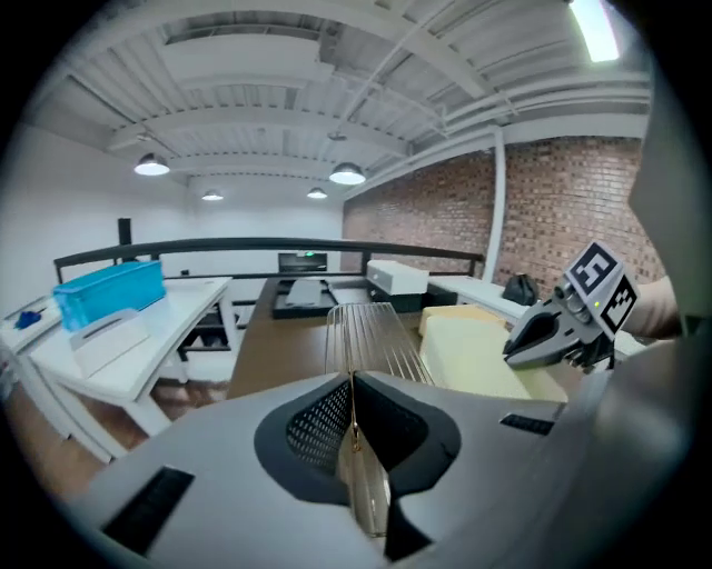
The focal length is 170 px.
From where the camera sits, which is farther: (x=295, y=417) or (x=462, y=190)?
(x=462, y=190)

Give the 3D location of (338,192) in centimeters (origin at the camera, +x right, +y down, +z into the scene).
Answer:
(-57.2, -316.2, 546.8)

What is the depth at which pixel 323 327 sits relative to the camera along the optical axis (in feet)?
1.539

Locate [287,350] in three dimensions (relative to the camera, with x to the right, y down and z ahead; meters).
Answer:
(-0.155, 0.156, 0.355)

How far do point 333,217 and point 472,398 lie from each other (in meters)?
6.129

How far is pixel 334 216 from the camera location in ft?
18.545

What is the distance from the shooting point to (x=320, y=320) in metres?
0.505

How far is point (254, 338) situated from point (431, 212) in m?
2.882

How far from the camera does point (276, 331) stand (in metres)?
0.420

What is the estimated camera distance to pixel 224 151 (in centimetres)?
268.0

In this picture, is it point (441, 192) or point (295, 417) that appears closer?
point (295, 417)

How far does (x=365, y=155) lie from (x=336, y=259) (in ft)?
12.787

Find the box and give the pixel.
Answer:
(480, 349)

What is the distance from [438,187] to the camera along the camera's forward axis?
7.434ft

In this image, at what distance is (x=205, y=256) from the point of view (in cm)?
395.9

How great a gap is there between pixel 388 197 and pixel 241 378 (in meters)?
3.942

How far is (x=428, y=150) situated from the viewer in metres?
2.093

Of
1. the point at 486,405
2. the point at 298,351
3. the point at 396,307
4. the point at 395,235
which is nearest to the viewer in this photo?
the point at 486,405
